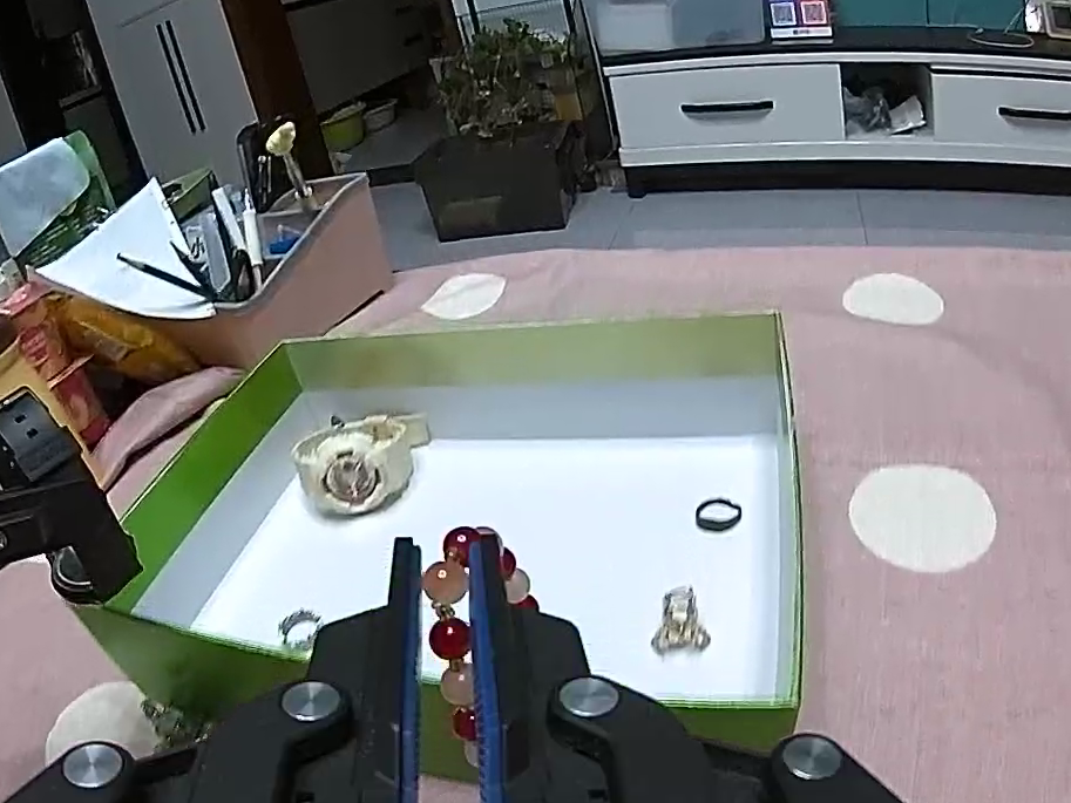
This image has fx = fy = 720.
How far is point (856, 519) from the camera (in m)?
0.283
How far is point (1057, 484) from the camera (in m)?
0.250
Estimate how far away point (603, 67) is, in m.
1.690
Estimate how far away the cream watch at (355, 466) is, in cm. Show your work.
True size ≈ 6.2 cm
Edge pixels: (297, 474), (413, 459)
Apparent size = √((413 − 297)² + (474 − 459)²) = 117 px
Depth = focal length × true size ÷ apparent size = 720 × 6.2 ÷ 117 = 38.2 cm
